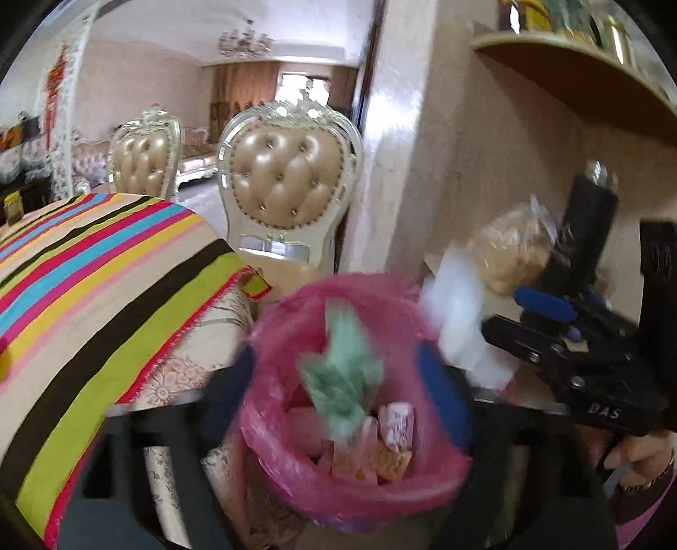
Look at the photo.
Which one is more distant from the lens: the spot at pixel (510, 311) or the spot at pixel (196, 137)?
The spot at pixel (196, 137)
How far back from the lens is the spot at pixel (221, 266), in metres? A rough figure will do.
Around 0.32 m
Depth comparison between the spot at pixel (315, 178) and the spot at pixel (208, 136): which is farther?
The spot at pixel (208, 136)
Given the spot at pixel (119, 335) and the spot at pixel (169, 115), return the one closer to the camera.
The spot at pixel (119, 335)
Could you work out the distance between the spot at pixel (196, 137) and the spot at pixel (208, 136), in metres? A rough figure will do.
Around 0.53 m
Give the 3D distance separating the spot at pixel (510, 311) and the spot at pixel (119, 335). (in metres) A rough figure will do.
Around 0.45 m
